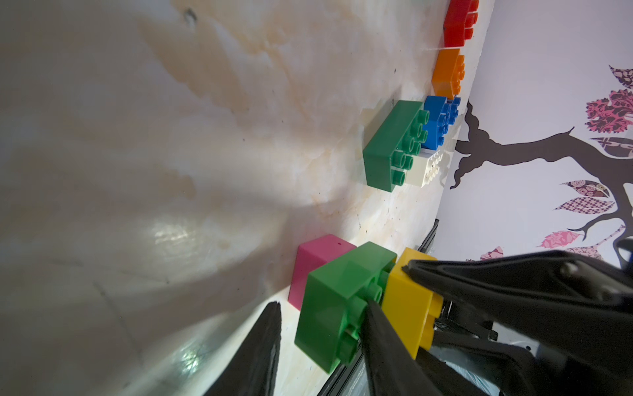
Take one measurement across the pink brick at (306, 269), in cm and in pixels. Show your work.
Actual size ≈ 3.6 cm
Endpoints: (290, 289), (336, 236)
Size in the image = sqrt((336 - 290)^2 + (289 - 236)^2) = 70 px
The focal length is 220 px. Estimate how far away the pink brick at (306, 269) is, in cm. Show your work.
Depth = focal length * actual size / size in the image = 220 * 3.6 / 70 = 11.3 cm
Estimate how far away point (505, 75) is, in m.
0.559
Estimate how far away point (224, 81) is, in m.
0.060
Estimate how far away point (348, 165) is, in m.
0.133
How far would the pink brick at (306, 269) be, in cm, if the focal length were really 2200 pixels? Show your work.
Depth = focal length * actual size / size in the image = 2200 * 3.6 / 70 = 113.1 cm
